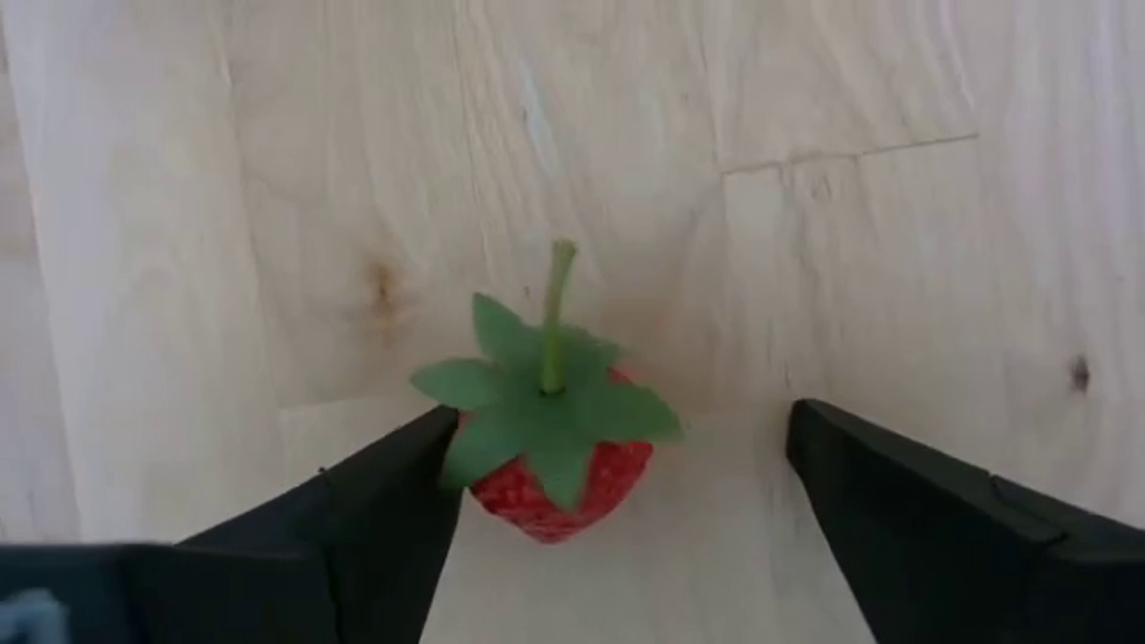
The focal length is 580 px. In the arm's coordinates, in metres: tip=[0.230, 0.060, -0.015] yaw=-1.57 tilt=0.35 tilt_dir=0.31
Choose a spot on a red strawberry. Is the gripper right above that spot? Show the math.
Red strawberry: at (550, 449)
Spot straight below the gripper: (632, 424)
Gap right in the picture ≈ -0.012 m
Gap up in the picture ≈ 0.000 m
Picture right, in the arm's axes = (cos(yaw), sin(yaw)) = (cos(-1.57), sin(-1.57)) = (0.001, -1.000)
Picture up, in the arm's axes = (-sin(yaw), cos(yaw)) = (1.000, 0.001)
Move = gap right × picture right + gap up × picture up = -0.012 × (0.001, -1.000) + 0.000 × (1.000, 0.001) = (0.000, 0.012) m
Goal = tip + move = (0.230, 0.060) + (0.000, 0.012) = (0.230, 0.072) m
Length of the move = √(0.000² + 0.012²) = 0.012 m
Lined up (within 0.02 m)? 0.012 < 0.02, so yes
